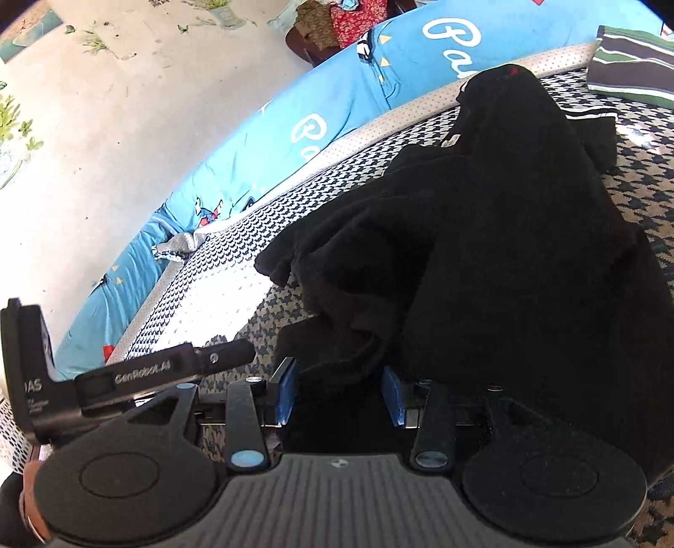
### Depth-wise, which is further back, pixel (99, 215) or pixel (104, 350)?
Pixel (99, 215).

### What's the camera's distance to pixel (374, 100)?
17.7 inches.

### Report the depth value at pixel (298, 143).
21.2 inches.

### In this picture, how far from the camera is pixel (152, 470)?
1.8 inches.

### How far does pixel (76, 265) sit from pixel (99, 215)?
6.8 inches.

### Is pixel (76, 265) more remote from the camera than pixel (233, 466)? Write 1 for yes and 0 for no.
1

